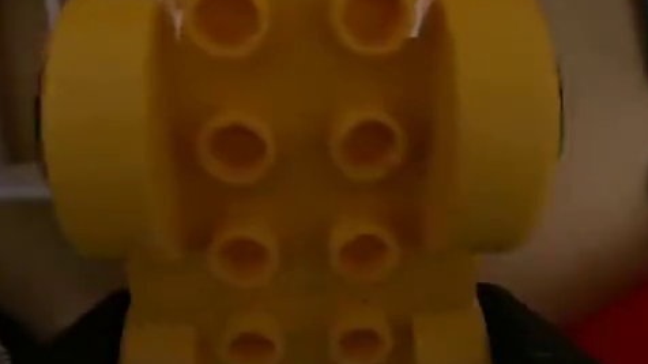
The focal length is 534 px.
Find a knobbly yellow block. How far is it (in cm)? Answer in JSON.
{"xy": [299, 206], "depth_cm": 6.9}
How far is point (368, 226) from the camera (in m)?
0.068
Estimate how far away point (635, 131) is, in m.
0.097
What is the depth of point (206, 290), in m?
0.073
